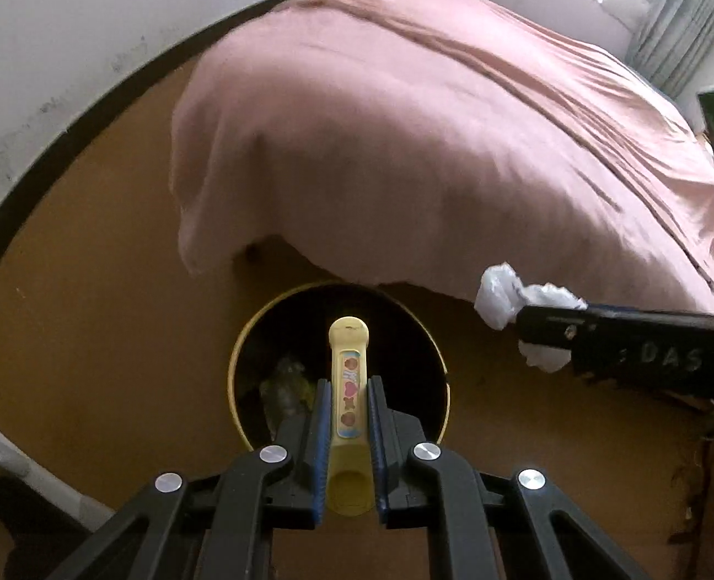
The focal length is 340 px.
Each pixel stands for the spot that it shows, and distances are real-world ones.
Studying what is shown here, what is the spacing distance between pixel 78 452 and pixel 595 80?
2129mm

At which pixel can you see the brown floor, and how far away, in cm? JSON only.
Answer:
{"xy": [96, 333], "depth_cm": 47.7}

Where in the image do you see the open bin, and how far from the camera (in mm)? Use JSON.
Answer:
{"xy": [435, 358], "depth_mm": 385}

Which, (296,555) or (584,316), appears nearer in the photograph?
(584,316)

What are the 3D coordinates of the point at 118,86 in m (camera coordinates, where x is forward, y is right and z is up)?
(0.651, -0.663, 0.590)

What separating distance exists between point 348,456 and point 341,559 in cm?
52.0

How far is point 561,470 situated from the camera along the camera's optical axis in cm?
62.9

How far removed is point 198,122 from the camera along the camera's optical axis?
0.252m

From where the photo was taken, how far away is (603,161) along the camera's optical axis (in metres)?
0.531

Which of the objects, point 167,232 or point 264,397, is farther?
point 167,232

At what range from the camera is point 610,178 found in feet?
1.589

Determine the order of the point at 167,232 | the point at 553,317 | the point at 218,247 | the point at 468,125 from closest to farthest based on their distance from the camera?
the point at 553,317 < the point at 468,125 < the point at 218,247 < the point at 167,232

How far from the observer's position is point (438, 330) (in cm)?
69.5

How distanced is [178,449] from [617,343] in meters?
0.569

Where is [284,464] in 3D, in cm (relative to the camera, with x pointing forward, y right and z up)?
(7.2, -1.7, -4.2)

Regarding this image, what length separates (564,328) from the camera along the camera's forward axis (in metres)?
0.127

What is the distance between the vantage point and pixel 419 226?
32.8 centimetres

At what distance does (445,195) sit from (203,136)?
8.76 inches

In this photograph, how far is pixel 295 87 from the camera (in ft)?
0.815
